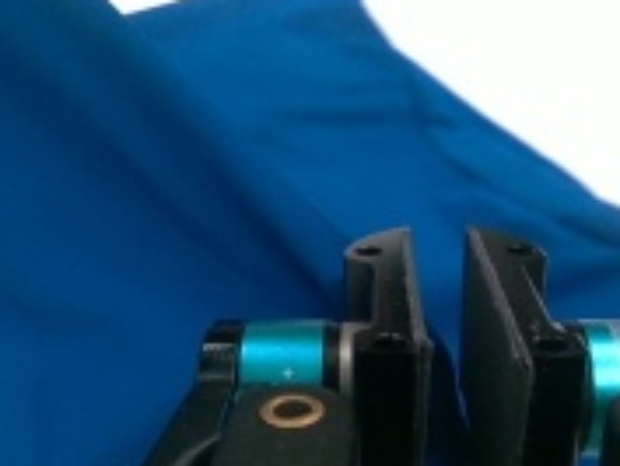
depth of point column 548, row 215
Use cm. Round it.
approximately 23 centimetres
Please compare point column 169, row 453 and point column 464, row 33 and say which is nearer to the camera.
point column 169, row 453
Tell me which of point column 366, row 204 and point column 499, row 92 sits nearer to the lens.
point column 366, row 204
Is the gap between the camera and point column 551, row 450 smaller than 20 centimetres?
yes
Tell me the distance from the viewpoint to point column 292, row 408. Use cm. Round it.
approximately 7 centimetres
